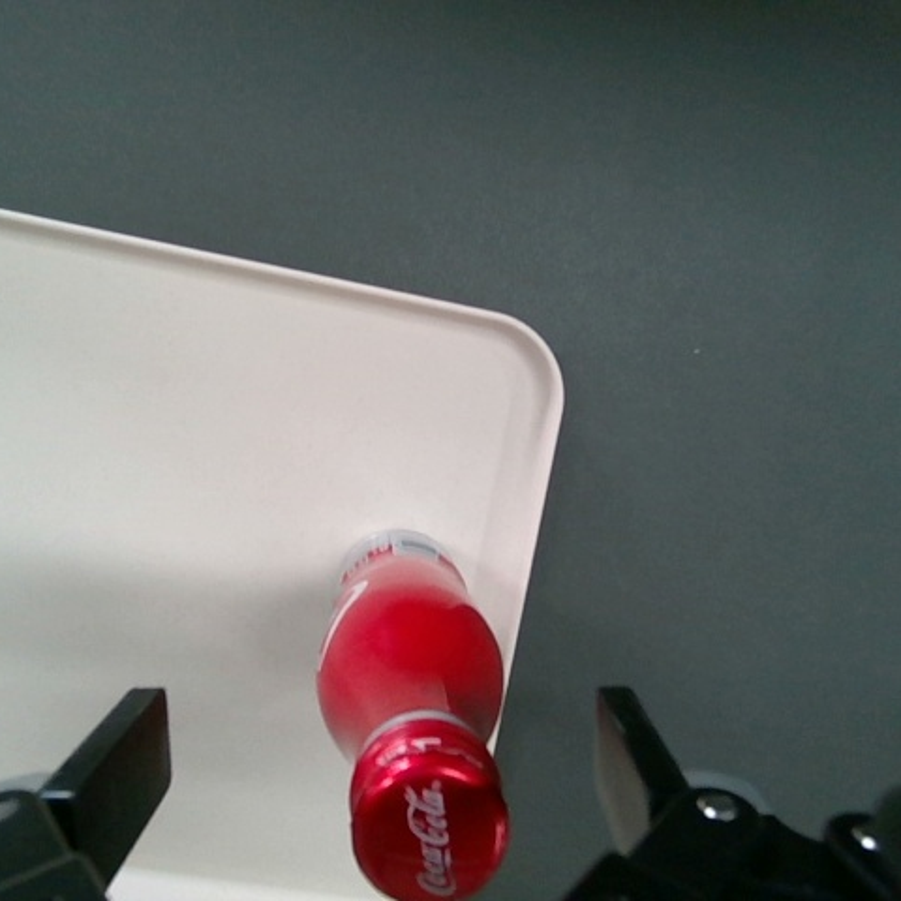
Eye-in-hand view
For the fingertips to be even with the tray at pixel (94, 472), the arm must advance 14 centimeters.
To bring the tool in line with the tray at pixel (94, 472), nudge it left.
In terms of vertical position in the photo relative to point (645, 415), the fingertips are further down.
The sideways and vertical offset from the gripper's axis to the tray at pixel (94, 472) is 12 centimeters left and 3 centimeters up.
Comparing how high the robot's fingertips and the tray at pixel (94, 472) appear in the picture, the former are lower.
